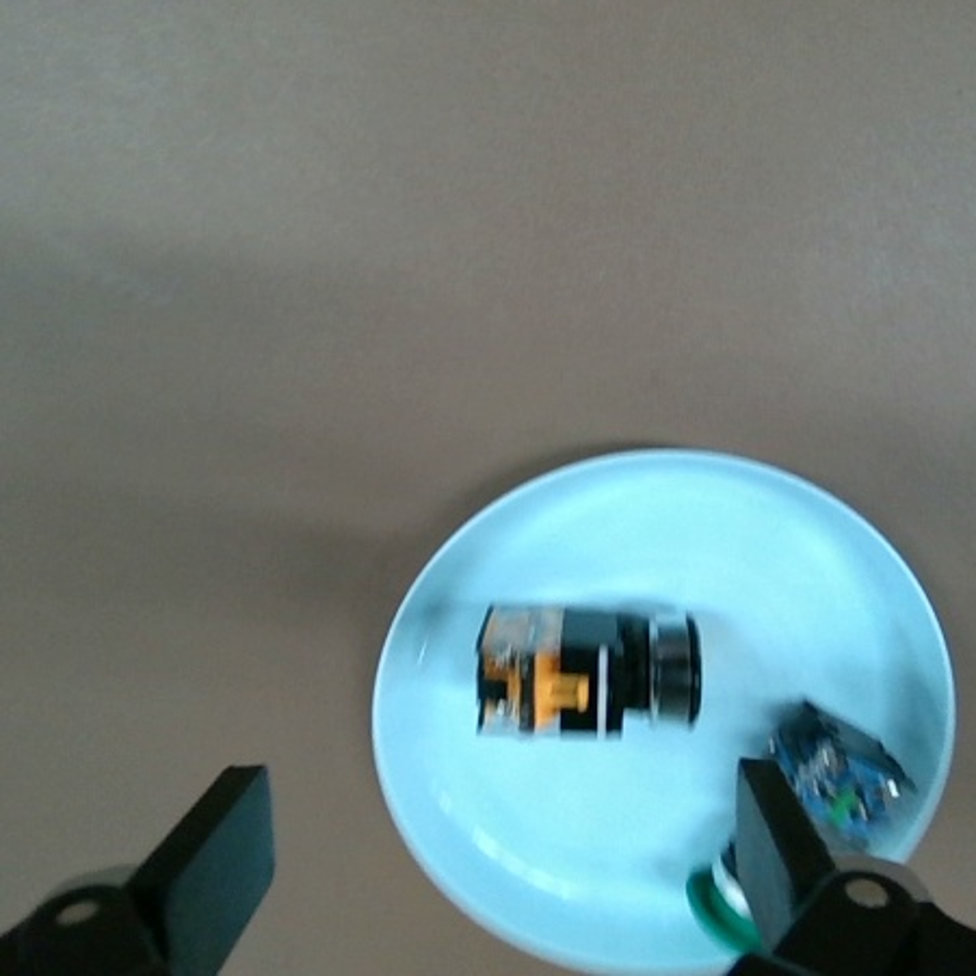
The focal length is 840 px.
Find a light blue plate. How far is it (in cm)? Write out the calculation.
Location: (565, 840)
Opposite edges: (414, 855), (899, 558)
Size in pixels = √((899 − 414)² + (855 − 558)²) = 569 px
Physical size ≈ 18.5 cm
Depth = focal length × physical size / size in pixels = 840 × 18.5 / 569 = 27.3 cm
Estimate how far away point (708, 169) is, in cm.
24.6
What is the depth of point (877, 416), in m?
0.261
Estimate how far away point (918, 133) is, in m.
0.242
